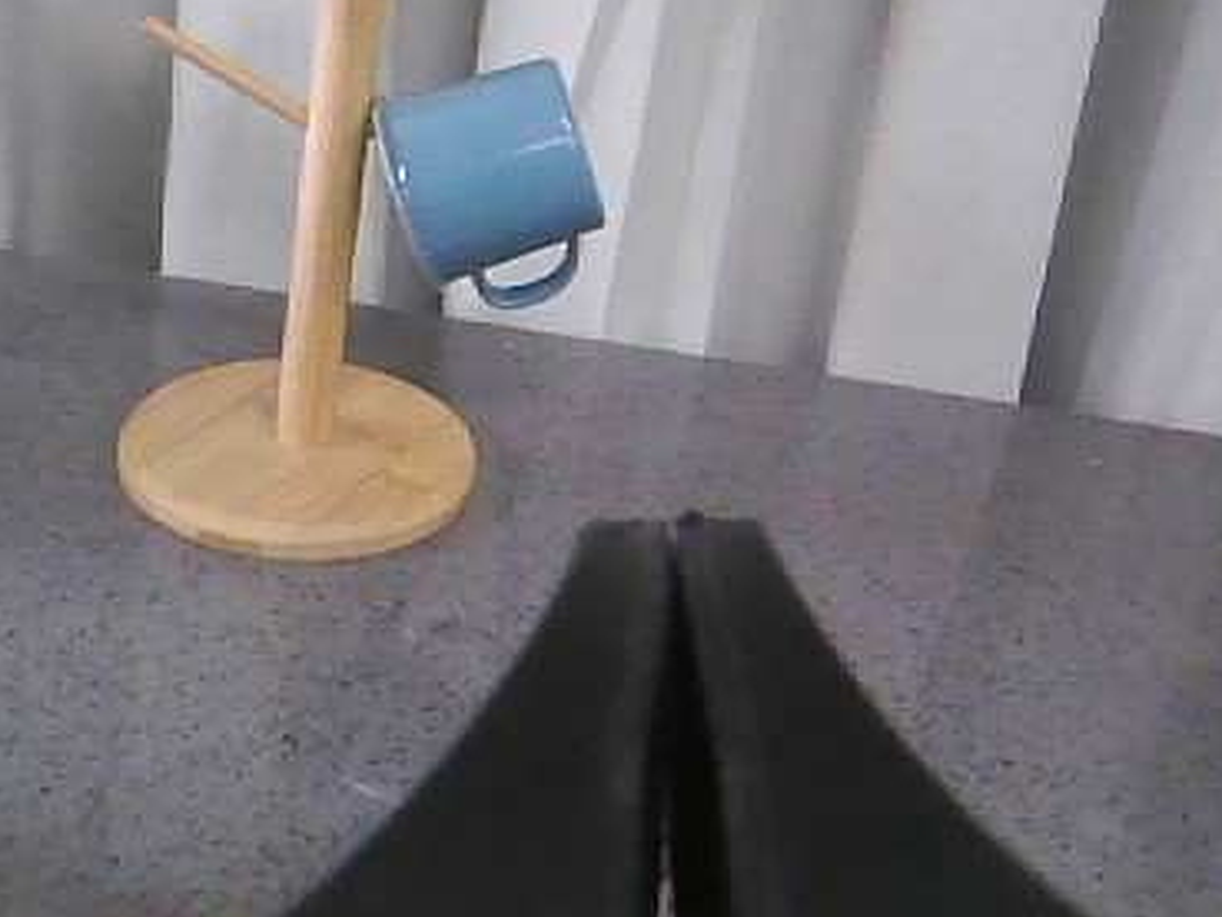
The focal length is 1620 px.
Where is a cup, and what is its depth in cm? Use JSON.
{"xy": [483, 157], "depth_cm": 55.4}
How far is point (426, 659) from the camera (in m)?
0.526
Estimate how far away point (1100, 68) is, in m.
0.737
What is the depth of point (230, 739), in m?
0.476
